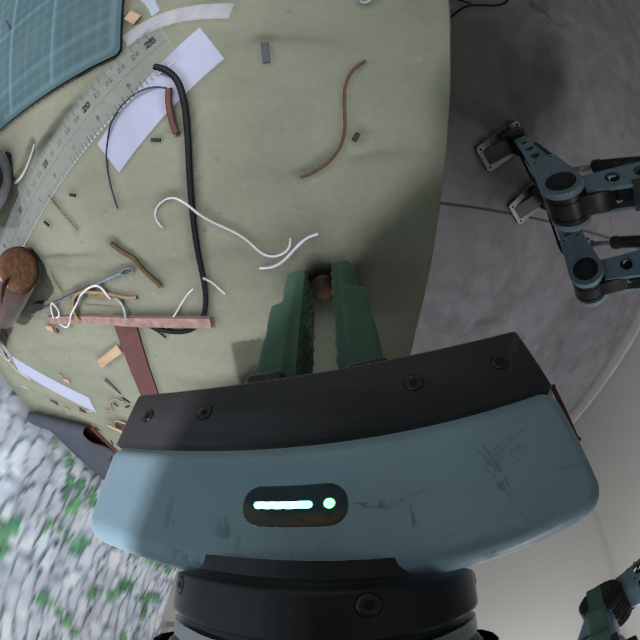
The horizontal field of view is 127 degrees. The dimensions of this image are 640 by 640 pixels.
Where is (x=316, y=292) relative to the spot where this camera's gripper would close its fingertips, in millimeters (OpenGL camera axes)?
(-3, -6, 1)

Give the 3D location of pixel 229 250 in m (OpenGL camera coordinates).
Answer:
(-0.048, 0.037, -0.146)

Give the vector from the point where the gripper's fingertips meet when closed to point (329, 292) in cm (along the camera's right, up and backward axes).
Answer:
(0.4, -0.6, 0.1)

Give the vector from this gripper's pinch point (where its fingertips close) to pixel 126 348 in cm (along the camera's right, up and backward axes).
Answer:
(-15.2, -4.2, -3.7)

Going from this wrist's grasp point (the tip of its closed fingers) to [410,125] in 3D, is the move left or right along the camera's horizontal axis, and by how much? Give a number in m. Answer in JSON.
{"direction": "right", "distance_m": 0.040}

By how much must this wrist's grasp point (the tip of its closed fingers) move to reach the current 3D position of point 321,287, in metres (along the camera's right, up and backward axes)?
(-0.001, -0.003, 0.003)

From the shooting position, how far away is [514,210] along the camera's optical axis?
76.2 cm

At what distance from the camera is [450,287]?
975 mm

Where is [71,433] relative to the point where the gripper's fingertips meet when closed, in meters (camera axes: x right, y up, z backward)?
(-0.335, -0.172, -0.113)

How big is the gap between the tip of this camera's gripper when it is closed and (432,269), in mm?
887

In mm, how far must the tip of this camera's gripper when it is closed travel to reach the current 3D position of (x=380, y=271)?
32

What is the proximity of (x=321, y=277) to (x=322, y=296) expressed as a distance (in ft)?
0.036

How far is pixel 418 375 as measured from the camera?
0.060 meters

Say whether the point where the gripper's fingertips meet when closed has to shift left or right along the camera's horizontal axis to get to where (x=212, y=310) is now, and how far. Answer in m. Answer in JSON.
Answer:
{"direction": "left", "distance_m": 0.068}

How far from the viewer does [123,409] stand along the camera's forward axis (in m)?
0.243

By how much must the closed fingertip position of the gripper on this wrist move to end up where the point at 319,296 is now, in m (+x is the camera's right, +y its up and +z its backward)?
(-0.002, -0.008, -0.001)

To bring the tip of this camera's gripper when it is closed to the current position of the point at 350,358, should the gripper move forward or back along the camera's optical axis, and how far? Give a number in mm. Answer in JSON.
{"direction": "back", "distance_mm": 65}

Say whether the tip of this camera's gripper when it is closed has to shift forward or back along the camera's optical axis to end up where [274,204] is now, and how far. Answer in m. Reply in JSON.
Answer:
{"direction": "back", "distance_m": 0.020}
